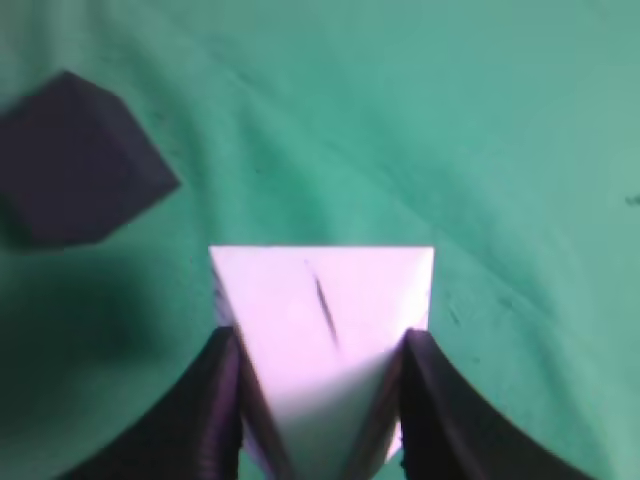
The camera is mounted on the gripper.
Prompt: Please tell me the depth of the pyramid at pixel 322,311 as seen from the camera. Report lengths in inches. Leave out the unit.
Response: 4

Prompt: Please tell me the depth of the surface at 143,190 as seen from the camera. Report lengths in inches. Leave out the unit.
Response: 10

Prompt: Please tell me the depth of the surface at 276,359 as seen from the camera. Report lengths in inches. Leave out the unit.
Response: 4

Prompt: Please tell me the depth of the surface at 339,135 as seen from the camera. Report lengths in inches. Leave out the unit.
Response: 11

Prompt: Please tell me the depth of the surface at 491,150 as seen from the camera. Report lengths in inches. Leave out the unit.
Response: 11

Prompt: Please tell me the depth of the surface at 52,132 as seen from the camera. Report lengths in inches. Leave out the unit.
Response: 10

